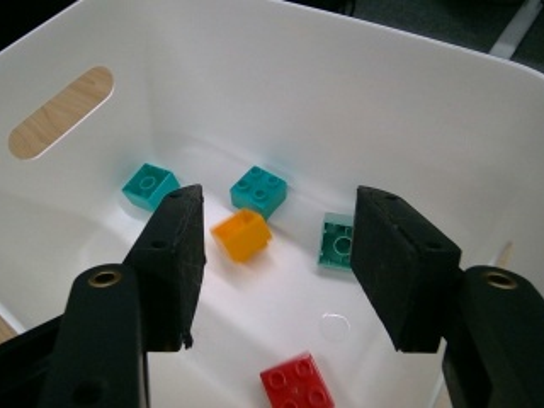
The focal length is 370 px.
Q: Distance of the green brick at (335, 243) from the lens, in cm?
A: 24.9
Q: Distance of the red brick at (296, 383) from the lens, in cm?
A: 20.7
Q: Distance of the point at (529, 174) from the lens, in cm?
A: 15.9
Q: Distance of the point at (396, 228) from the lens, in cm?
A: 8.3
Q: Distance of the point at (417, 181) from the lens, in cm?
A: 22.3
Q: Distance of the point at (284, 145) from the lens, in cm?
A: 27.3
